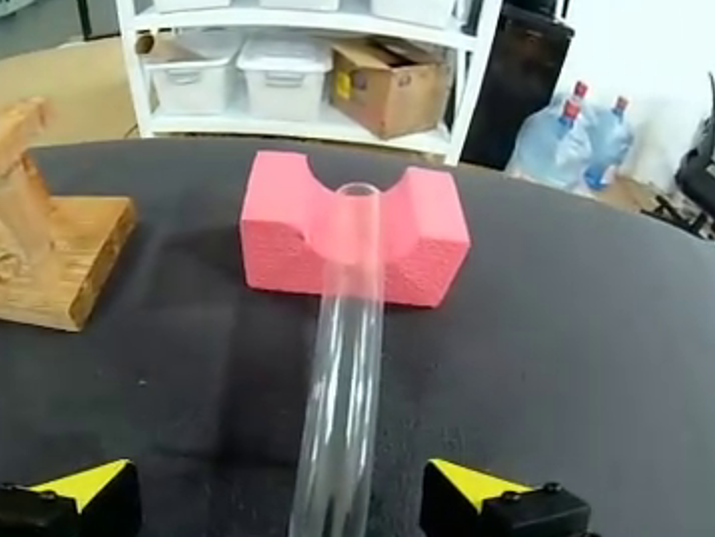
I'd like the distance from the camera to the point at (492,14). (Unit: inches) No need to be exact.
43 inches.

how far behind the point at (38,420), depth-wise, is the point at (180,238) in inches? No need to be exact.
3 inches.

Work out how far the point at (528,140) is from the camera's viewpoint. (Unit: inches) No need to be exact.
53 inches.

